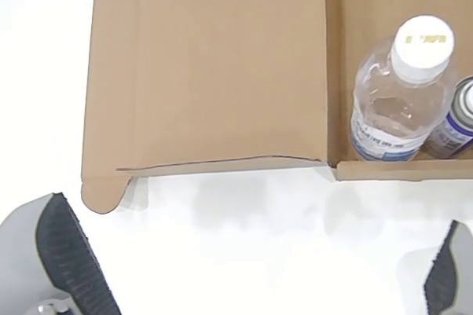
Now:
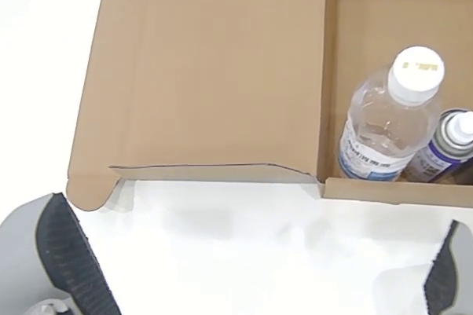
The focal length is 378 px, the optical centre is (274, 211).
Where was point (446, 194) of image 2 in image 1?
[471, 168]
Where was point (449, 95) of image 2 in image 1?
[467, 60]
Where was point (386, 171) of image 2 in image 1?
[401, 151]
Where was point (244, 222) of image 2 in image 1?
[259, 211]
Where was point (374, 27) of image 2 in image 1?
out of view
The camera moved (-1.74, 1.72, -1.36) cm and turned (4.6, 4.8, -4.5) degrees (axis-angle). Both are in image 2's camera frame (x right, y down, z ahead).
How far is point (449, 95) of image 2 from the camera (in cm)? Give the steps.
Same point in image 1: (467, 60)
Lens distortion: too large to triangulate
Estimated depth ~ 39.9 cm
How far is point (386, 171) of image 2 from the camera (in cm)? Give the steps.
Same point in image 1: (401, 151)
Lens distortion: small
Corrected for the turn = (401, 151) rotated by (-4.6, -4.8, 4.5) degrees = (369, 191)
Parallax in y = 191 - 171 = 20 px
Pixels from centre = 191 - 211 = -20 px
Depth = (focal length * move down - pixels from centre * move ahead) / parallax = (378 * 1.72 - (-20) * (-1.36)) / 20 = (650.16 - 27.2) / 20 = 622.96 / 20 = 31.1 cm
